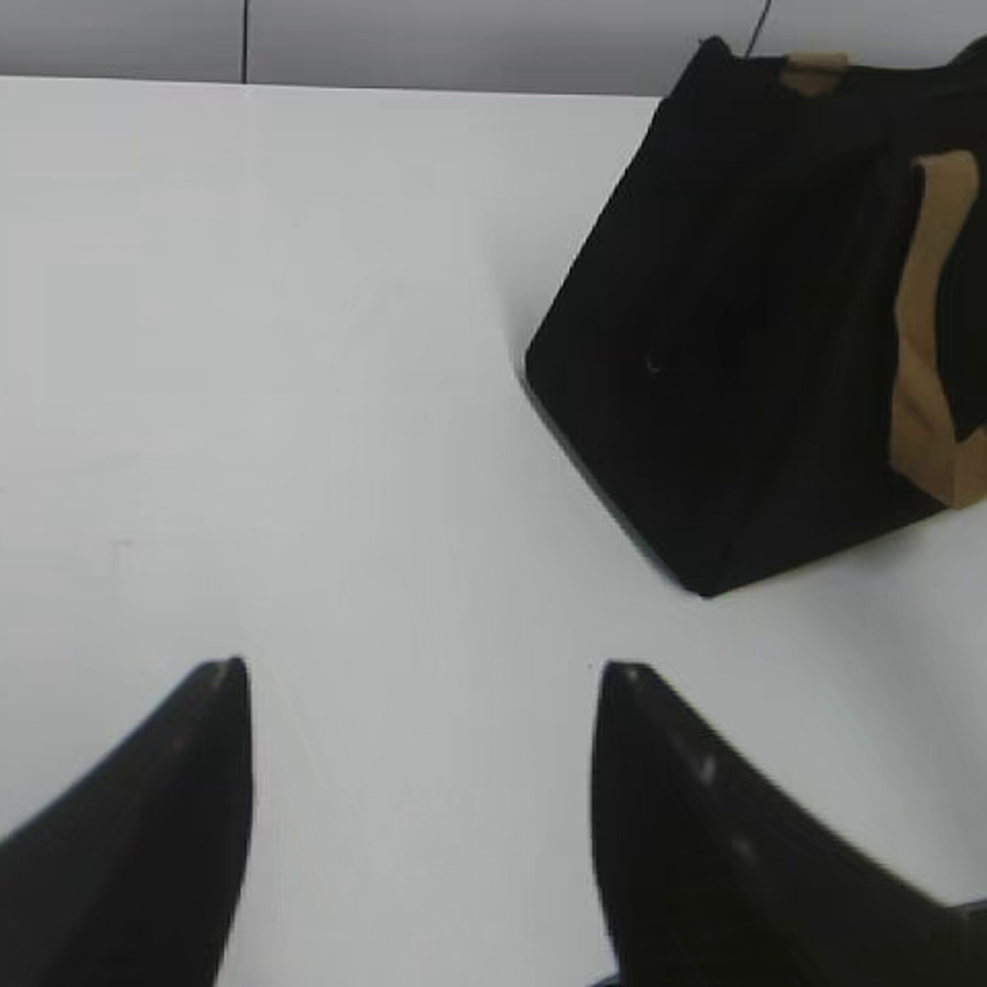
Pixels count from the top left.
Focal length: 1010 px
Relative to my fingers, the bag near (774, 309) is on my right.
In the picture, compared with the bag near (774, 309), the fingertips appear lower.
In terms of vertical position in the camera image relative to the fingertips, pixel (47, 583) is further up.
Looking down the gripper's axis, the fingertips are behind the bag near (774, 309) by 26 centimeters.
